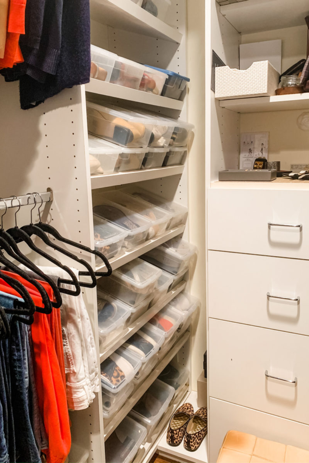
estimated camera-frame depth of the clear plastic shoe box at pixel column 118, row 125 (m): 1.98
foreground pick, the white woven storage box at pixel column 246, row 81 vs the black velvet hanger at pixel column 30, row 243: black velvet hanger
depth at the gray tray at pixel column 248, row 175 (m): 2.24
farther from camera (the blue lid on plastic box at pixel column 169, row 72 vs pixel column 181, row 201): pixel column 181, row 201
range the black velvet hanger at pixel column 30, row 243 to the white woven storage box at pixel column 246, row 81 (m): 1.09
